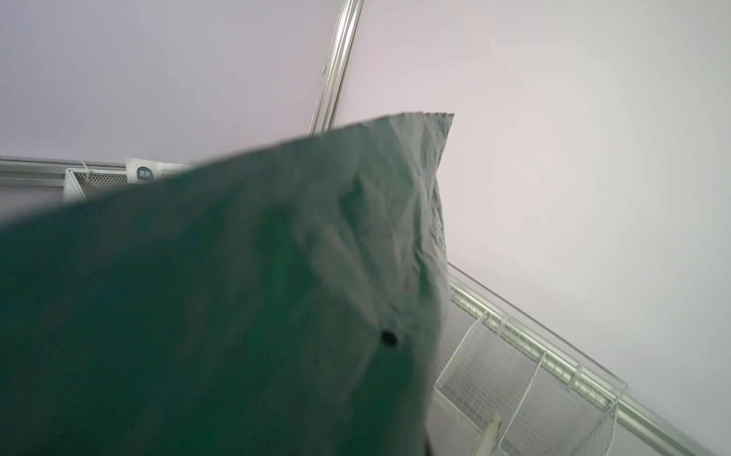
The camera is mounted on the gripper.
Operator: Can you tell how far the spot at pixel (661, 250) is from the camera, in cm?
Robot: The depth of the spot at pixel (661, 250) is 42.5 centimetres.
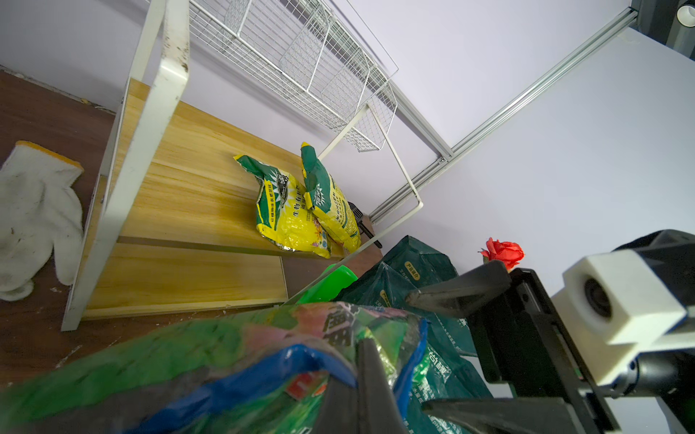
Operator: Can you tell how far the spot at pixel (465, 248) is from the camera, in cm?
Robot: The depth of the spot at pixel (465, 248) is 81.6 centimetres.
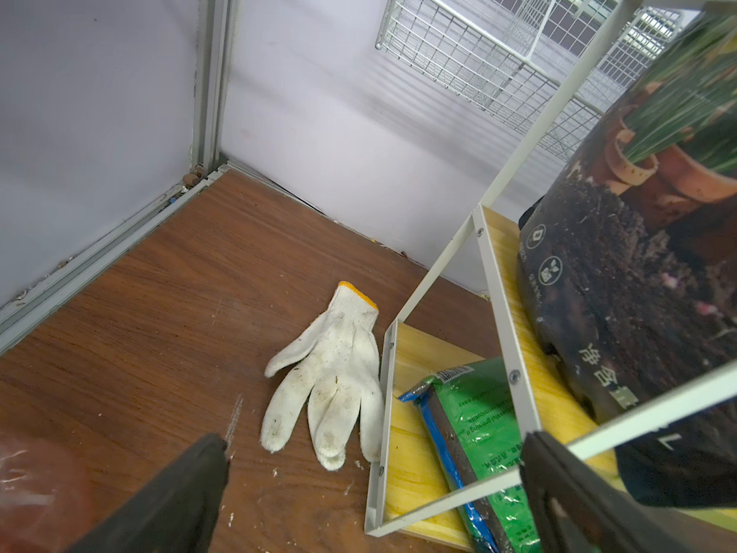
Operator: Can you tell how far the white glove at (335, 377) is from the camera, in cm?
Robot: The depth of the white glove at (335, 377) is 32.4 centimetres.
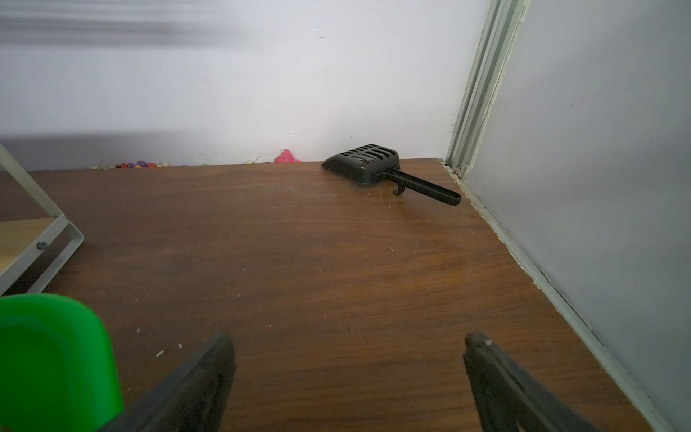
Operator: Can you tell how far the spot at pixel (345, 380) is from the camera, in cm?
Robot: The depth of the spot at pixel (345, 380) is 18.7 centimetres.
